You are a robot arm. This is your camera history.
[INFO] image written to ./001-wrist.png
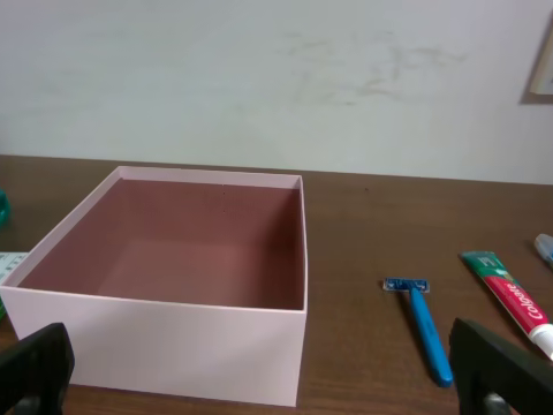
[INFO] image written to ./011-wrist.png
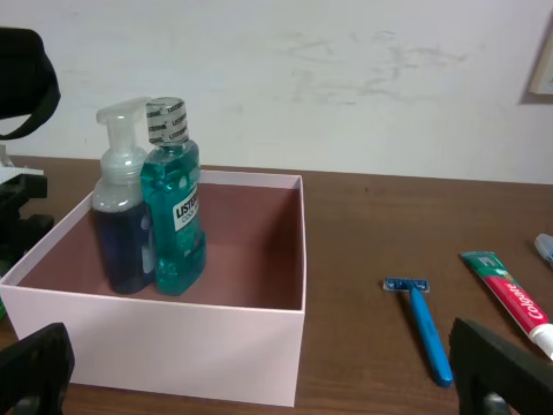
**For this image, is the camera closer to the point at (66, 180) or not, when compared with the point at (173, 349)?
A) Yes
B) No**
B) No

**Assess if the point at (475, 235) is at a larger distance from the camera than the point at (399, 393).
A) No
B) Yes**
B) Yes

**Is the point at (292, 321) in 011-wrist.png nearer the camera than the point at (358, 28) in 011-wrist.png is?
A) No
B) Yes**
B) Yes

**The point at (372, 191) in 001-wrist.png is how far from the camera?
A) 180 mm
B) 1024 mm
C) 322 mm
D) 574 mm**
D) 574 mm

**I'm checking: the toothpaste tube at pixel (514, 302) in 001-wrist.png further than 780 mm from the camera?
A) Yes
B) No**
B) No

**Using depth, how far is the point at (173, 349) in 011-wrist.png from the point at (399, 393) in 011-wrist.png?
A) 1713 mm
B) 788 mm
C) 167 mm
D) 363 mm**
C) 167 mm

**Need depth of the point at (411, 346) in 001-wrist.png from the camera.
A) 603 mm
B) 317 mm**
B) 317 mm

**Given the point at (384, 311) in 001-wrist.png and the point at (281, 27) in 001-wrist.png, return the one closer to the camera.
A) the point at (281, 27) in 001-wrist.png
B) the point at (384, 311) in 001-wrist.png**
B) the point at (384, 311) in 001-wrist.png

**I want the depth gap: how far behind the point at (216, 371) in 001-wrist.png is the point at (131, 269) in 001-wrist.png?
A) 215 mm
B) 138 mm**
B) 138 mm

